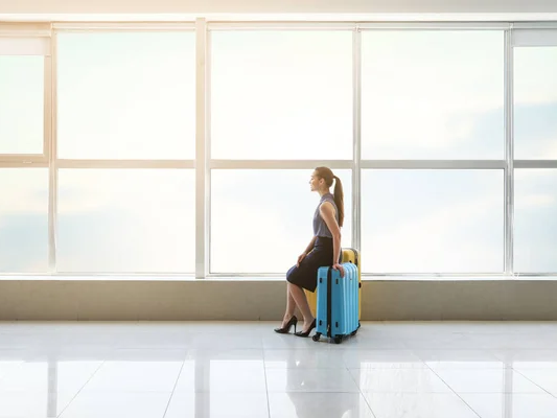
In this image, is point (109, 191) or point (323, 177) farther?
point (109, 191)

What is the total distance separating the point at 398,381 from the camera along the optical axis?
371 centimetres

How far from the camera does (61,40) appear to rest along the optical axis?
6.11 metres

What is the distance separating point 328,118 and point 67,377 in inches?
144

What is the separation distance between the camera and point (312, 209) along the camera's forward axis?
6.18m

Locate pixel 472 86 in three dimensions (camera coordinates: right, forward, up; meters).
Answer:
(2.10, 6.06, 1.32)

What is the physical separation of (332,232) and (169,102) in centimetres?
243

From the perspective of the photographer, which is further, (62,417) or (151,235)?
(151,235)

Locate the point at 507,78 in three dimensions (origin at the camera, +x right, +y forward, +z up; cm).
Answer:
(246, 603, 140)

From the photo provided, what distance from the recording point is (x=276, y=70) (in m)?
6.08

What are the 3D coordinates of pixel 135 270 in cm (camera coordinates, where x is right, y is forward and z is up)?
(-156, 619, -67)

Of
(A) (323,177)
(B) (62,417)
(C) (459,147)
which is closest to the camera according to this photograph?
(B) (62,417)

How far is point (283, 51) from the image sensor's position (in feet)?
20.0

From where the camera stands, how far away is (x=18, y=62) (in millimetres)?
6146

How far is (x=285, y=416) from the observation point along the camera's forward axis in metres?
3.05

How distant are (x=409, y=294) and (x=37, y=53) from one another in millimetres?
4722

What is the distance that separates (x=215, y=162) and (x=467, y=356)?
126 inches

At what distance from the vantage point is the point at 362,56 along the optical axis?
6.06m

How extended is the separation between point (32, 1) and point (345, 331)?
432cm

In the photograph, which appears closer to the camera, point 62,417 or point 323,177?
point 62,417

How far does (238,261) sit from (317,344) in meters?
1.66

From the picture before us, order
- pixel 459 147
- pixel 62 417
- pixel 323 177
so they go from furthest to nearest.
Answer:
pixel 459 147
pixel 323 177
pixel 62 417

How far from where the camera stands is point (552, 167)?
19.9ft
